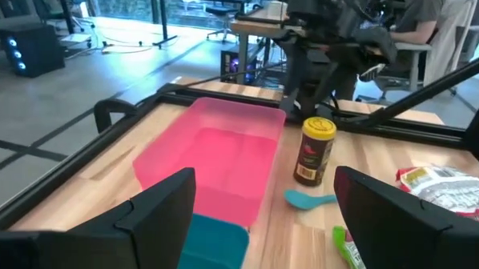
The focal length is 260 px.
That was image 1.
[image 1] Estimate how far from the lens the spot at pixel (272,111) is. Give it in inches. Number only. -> 20.9
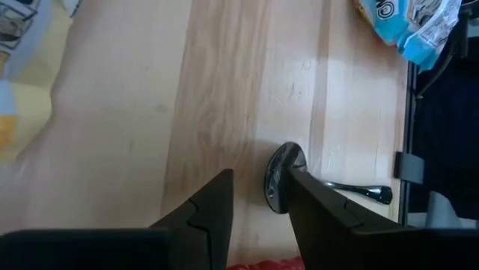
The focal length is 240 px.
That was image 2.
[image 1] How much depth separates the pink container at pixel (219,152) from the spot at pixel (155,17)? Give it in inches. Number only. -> 154.0
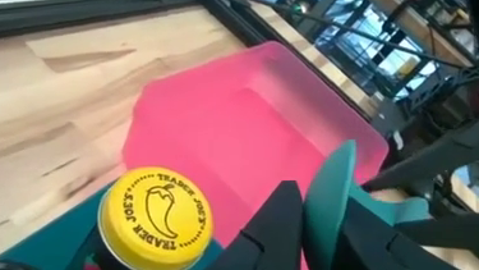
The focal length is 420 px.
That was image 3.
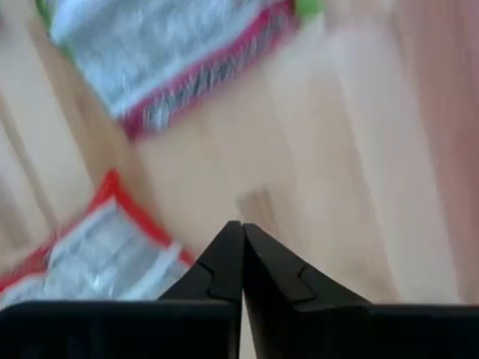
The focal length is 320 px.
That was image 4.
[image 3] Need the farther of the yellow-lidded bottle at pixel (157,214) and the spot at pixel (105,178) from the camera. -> spot at pixel (105,178)
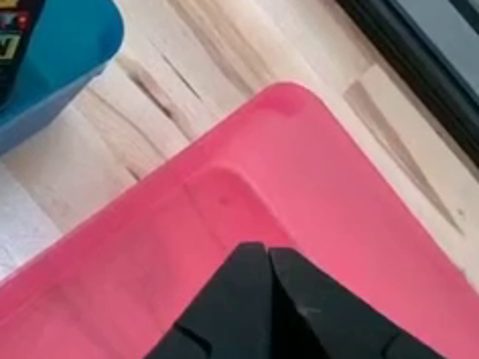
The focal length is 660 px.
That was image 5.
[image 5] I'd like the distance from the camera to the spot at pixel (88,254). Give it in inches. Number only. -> 11.1
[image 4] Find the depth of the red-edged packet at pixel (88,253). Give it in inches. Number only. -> 7.6
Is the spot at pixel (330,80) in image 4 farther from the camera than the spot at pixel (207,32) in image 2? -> yep
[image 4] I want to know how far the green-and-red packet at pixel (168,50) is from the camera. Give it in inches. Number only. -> 6.9
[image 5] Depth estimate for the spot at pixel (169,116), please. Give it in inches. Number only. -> 12.7
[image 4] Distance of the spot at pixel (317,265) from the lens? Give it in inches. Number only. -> 9.4
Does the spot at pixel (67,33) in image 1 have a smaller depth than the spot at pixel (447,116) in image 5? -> nope
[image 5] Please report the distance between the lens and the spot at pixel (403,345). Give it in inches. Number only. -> 2.8
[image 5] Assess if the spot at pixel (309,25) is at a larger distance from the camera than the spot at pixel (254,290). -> yep
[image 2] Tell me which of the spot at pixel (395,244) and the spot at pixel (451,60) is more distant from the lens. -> spot at pixel (451,60)
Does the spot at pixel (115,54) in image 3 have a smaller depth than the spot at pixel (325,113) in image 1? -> yep
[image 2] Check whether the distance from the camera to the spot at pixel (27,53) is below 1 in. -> nope
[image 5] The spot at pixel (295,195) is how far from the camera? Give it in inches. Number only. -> 12.6
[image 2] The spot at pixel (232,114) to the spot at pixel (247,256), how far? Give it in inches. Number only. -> 3.0
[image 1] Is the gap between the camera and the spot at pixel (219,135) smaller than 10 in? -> nope
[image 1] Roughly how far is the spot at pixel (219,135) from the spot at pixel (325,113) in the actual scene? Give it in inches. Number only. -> 10.1
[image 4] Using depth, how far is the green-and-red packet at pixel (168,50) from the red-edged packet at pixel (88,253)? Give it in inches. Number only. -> 5.1
